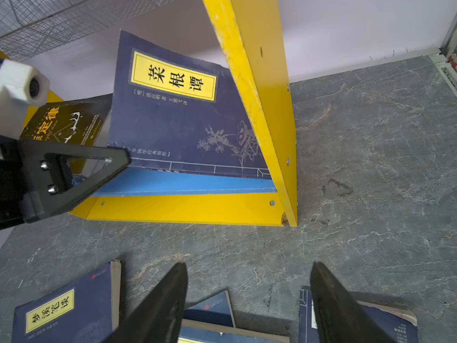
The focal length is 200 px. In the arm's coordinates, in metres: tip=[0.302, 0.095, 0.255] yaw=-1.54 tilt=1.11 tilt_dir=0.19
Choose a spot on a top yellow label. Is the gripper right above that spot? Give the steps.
Top yellow label: at (155, 74)
Spot straight below the gripper: (297, 299)
Gap right in the image ~ -0.104 m
Gap up in the image ~ 0.191 m
Image right, in the arm's axes = (cos(yaw), sin(yaw)) = (cos(-1.54), sin(-1.54)) = (0.031, -1.000)
Image up, in the arm's axes = (-sin(yaw), cos(yaw)) = (1.000, 0.031)
Move = gap right * image right + gap up * image up = -0.104 * (0.031, -1.000) + 0.191 * (1.000, 0.031) = (0.188, 0.110) m
New position = tip + move = (0.302, 0.095) + (0.188, 0.110) = (0.490, 0.205) m
Length of the move = sqrt(0.188**2 + 0.110**2) = 0.218 m
Lined up (within 0.02 m)? 0.218 >= 0.02, so no
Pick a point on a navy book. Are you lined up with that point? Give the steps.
Navy book: at (182, 125)
Spot straight below the gripper: (297, 299)
Gap right in the image ~ -0.088 m
Gap up in the image ~ 0.154 m
Image right, in the arm's axes = (cos(yaw), sin(yaw)) = (cos(-1.54), sin(-1.54)) = (0.031, -1.000)
Image up, in the arm's axes = (-sin(yaw), cos(yaw)) = (1.000, 0.031)
Move = gap right * image right + gap up * image up = -0.088 * (0.031, -1.000) + 0.154 * (1.000, 0.031) = (0.151, 0.093) m
New position = tip + move = (0.302, 0.095) + (0.151, 0.093) = (0.453, 0.188) m
Length of the move = sqrt(0.151**2 + 0.093**2) = 0.177 m
Lined up (within 0.02 m)? 0.177 >= 0.02, so no
